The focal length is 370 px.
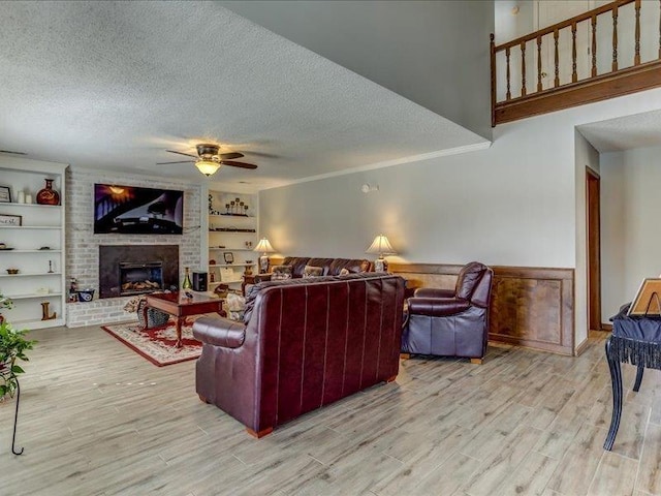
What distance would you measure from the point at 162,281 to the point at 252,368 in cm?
519

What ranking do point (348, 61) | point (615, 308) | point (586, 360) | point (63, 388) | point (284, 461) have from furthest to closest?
point (615, 308), point (586, 360), point (63, 388), point (348, 61), point (284, 461)

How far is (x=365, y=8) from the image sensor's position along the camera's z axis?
2877 mm

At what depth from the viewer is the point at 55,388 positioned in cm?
321

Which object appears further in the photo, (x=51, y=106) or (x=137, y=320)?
(x=137, y=320)

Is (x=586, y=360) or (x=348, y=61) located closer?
(x=348, y=61)

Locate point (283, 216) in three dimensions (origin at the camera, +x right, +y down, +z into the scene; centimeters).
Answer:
(-98, -66, 777)

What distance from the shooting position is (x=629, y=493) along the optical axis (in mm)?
1833

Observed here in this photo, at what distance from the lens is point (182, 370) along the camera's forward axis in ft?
11.9

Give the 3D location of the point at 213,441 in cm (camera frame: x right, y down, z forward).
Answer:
(-73, 121, 234)

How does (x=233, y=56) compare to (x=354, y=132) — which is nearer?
(x=233, y=56)

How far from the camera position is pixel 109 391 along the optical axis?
314cm

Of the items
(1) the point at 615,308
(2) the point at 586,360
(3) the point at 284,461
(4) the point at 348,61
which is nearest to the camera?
(3) the point at 284,461

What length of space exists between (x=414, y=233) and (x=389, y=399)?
3033mm

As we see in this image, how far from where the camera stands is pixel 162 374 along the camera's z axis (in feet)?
11.6

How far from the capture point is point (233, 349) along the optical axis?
247 centimetres

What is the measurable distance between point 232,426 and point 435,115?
3263 mm

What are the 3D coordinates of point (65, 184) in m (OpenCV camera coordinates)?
(-4.13, -0.99, 5.83)

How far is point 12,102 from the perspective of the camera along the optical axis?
3223 mm

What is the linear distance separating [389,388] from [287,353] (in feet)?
3.90

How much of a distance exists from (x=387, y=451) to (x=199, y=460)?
1.09 metres

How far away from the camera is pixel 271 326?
90.8 inches

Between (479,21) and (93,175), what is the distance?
20.0ft
